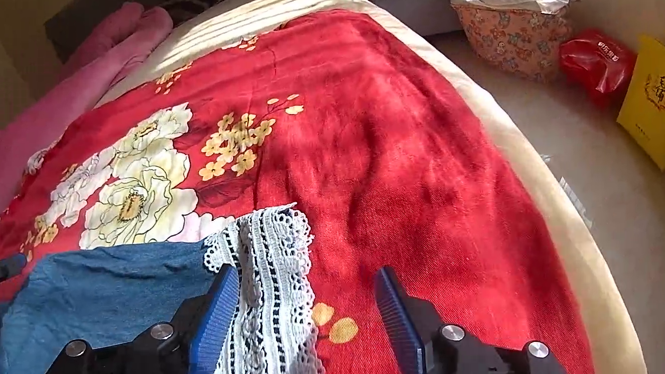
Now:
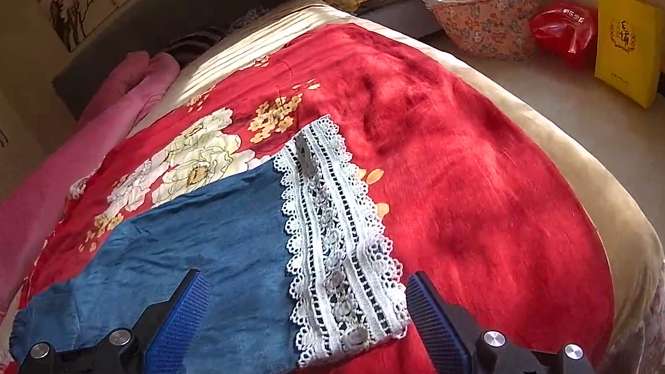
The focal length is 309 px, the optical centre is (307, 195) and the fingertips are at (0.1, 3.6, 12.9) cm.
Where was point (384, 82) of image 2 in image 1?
[395, 141]
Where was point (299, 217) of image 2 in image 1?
[223, 369]
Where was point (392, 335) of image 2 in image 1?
out of view
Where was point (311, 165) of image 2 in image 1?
[253, 289]
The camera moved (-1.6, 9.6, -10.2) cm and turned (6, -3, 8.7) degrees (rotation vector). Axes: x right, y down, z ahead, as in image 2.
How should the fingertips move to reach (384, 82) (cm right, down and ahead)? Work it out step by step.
Same point in image 1: (395, 141)
Lens distortion: too large to triangulate
Estimated depth ≈ 31.0 cm
Right of the camera ≈ 8.4 cm
Down from the camera ≈ -12.1 cm
From the fingertips = (right, down, depth) - fingertips = (8.4, -12.1, 31.0) - (0.1, 3.6, 12.9) = (8.3, -15.7, 18.1) cm
Would the fingertips close on that exact spot? no
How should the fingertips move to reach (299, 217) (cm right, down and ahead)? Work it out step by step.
Same point in image 1: (223, 369)
Lens distortion: too large to triangulate
Estimated depth ≈ 23.4 cm
Right of the camera = (x - centre x) · depth / focal length = (299 - 307) · 23.4 / 309 = -0.6 cm
Down from the camera = (y - centre y) · depth / focal length = (217 - 195) · 23.4 / 309 = 1.7 cm
From the fingertips = (right, down, depth) - fingertips = (-0.6, 1.7, 23.4) - (0.1, 3.6, 12.9) = (-0.7, -1.9, 10.5) cm
Would the fingertips close on that exact spot? no
